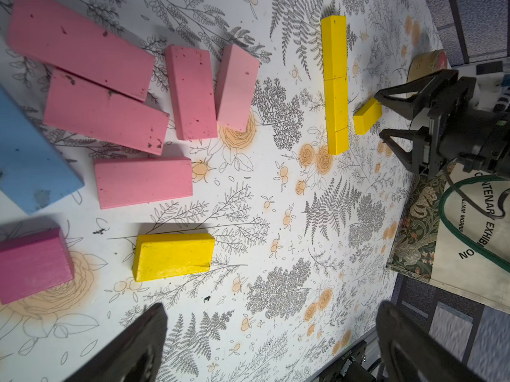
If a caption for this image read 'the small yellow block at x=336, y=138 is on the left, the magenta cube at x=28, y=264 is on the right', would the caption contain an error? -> yes
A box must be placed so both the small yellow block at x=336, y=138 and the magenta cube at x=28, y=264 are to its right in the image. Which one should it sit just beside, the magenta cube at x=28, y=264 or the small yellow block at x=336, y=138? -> the magenta cube
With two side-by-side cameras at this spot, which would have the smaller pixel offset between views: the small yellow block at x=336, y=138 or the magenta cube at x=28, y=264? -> the small yellow block
